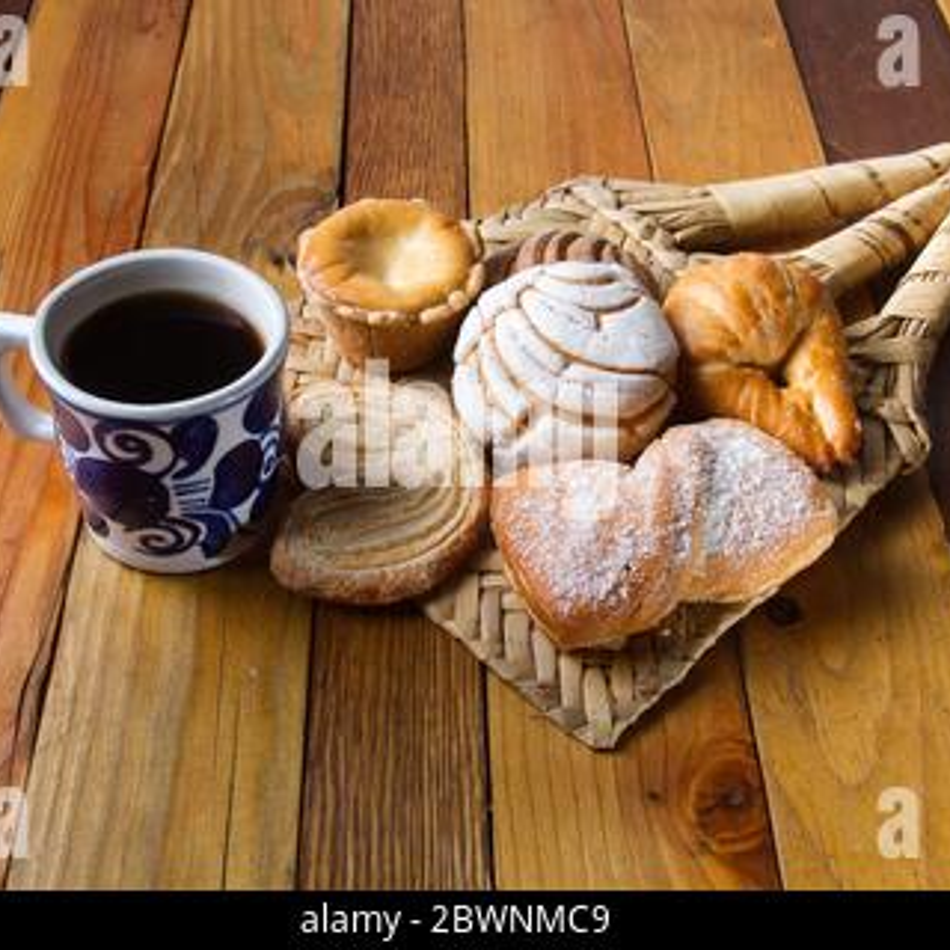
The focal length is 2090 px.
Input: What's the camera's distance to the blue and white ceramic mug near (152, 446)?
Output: 72.0cm
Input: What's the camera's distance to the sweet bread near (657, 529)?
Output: 75.1cm
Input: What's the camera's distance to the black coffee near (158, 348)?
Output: 75.3cm
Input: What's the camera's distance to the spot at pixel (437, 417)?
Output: 81.7cm
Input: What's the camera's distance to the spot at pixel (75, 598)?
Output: 77.5cm
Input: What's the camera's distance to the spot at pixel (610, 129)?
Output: 100.3cm
